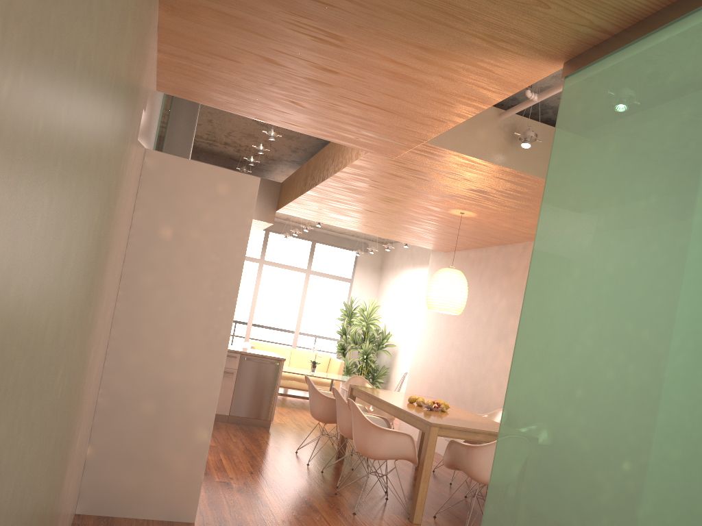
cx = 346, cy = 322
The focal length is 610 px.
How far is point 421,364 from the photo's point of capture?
9.03 m

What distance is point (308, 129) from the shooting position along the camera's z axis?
12.6ft

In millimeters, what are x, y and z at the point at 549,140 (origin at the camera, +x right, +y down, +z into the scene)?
(1519, -1360, 4527)

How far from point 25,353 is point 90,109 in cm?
55

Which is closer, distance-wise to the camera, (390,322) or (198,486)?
(198,486)

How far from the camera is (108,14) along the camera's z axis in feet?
4.16

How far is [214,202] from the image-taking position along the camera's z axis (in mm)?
3849

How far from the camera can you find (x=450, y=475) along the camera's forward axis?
22.4 feet

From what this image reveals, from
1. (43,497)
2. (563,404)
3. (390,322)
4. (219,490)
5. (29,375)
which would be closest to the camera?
(29,375)

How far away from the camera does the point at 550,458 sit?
2.06 metres

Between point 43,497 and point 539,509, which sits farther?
point 539,509

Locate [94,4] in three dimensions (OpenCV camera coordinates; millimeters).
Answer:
(-453, -572, 1089)

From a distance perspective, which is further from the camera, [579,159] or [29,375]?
[579,159]

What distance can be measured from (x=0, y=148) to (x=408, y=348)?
10.8m

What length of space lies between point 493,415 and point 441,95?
4.65 m

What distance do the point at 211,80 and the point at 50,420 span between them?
91.9 inches

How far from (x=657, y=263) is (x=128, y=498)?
3282 mm

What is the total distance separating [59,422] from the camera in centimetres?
184

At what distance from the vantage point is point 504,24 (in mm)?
2204

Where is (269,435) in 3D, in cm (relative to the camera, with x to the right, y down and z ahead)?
(-91, 135, 712)

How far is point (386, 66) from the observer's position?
8.98 feet

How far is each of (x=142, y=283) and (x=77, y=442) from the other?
1.28 metres

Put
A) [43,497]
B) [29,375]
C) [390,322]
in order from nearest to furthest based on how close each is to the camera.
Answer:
[29,375] → [43,497] → [390,322]
